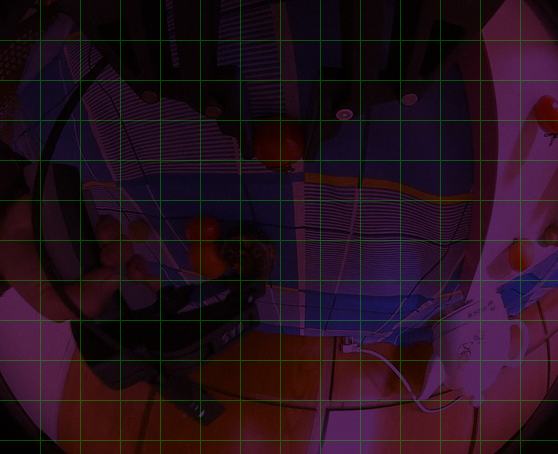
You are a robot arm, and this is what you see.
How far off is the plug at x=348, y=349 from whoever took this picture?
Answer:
0.349 m
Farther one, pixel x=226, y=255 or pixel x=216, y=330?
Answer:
pixel x=226, y=255
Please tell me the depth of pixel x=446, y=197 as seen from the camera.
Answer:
0.117 m
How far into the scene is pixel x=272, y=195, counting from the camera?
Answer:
0.152 m
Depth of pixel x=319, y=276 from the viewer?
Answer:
0.215 m
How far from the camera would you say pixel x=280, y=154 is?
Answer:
0.106 m
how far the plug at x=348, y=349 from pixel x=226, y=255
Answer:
0.346 m
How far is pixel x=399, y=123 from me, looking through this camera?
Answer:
0.096 m
